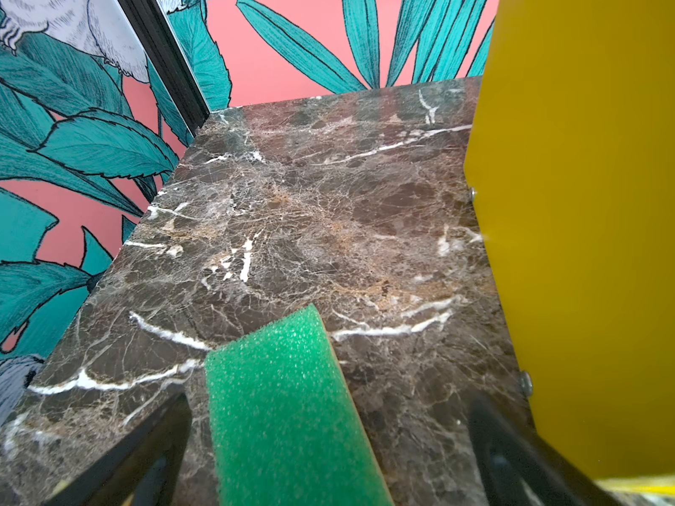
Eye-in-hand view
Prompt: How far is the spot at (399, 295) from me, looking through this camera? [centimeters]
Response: Depth: 18.9cm.

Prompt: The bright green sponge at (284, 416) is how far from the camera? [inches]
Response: Somewhere near 5.4in.

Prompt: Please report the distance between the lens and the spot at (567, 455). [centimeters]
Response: The depth is 11.6cm.

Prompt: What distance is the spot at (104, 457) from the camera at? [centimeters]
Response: 6.7cm, roughly.

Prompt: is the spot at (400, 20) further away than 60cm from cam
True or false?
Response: False.

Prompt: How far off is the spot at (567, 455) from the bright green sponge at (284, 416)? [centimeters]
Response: It's about 11.6cm.

